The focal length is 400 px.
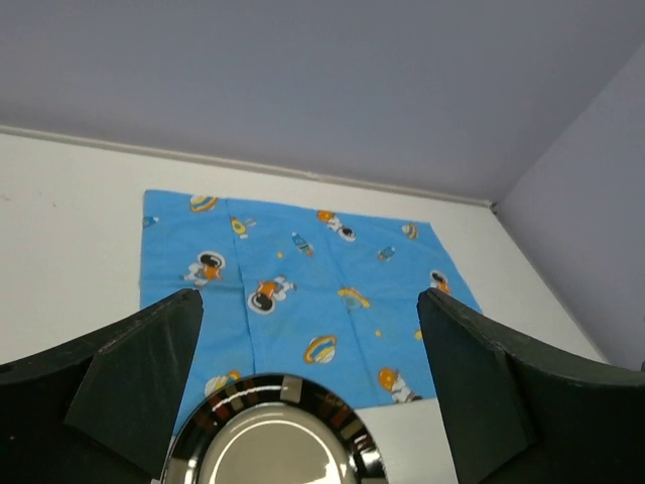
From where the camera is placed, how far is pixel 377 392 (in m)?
0.504

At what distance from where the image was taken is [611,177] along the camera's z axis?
0.814 m

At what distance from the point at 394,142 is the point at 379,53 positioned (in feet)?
0.640

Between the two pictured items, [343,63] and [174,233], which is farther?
[343,63]

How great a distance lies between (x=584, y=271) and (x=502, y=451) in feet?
3.054

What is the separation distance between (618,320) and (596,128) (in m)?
0.409

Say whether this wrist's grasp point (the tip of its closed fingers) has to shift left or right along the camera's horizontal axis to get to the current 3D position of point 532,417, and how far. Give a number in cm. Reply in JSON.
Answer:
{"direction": "right", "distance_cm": 4.2}

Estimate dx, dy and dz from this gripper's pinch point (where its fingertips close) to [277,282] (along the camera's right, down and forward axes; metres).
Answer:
(-0.062, 0.033, 0.411)

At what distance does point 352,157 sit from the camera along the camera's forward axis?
81.0 centimetres

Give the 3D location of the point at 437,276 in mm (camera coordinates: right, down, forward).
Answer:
(206, 53, 722)

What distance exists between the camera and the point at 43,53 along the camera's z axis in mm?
529

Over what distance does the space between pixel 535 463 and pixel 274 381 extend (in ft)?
1.295

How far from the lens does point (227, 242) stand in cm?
57.8

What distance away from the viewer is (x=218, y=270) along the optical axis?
21.08 inches

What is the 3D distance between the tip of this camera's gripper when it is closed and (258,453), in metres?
0.315

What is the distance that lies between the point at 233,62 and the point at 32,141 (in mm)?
316

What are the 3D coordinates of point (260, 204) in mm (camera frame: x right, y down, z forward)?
(-110, -74, 669)

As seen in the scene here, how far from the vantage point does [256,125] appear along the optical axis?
697 millimetres

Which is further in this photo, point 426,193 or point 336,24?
point 426,193

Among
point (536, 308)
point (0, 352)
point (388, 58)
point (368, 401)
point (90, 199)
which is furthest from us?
point (536, 308)

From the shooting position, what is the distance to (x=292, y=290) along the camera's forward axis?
561 millimetres

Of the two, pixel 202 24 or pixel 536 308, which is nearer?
pixel 202 24

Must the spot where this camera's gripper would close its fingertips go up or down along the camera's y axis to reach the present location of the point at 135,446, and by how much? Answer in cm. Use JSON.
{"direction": "down", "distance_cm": 3.3}

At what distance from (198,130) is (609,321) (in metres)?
0.880

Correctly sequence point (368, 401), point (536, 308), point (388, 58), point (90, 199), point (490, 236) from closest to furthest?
point (368, 401) < point (90, 199) < point (388, 58) < point (536, 308) < point (490, 236)

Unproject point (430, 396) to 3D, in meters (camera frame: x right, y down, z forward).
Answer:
(0.143, 0.202, 0.533)

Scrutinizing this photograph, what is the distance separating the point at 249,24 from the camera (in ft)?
1.866
